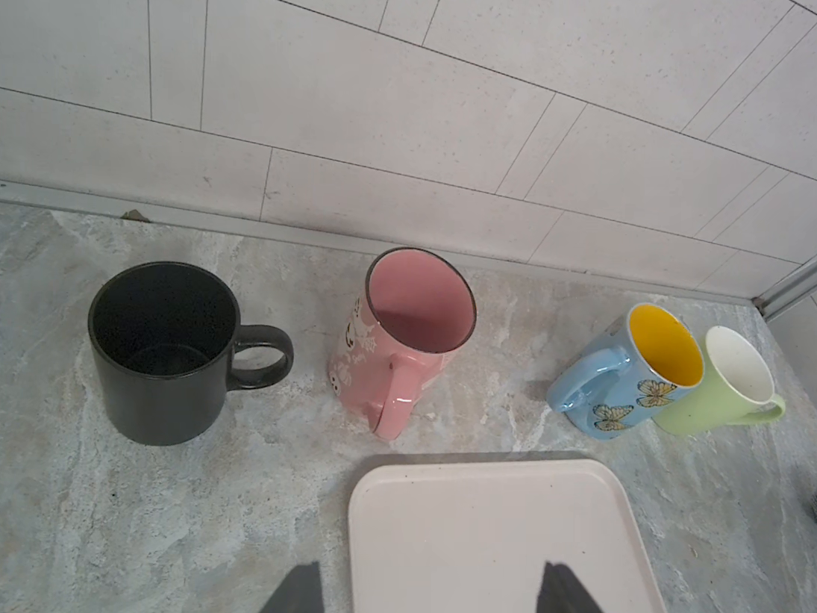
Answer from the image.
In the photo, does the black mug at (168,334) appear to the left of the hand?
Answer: yes
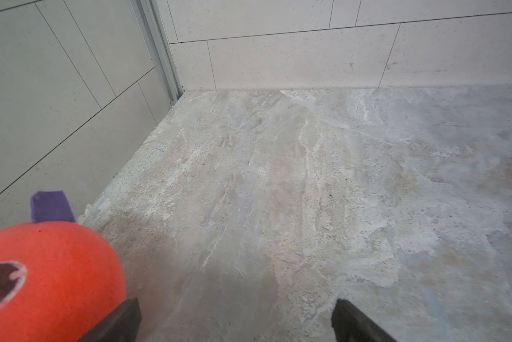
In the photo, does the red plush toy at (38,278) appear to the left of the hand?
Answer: yes
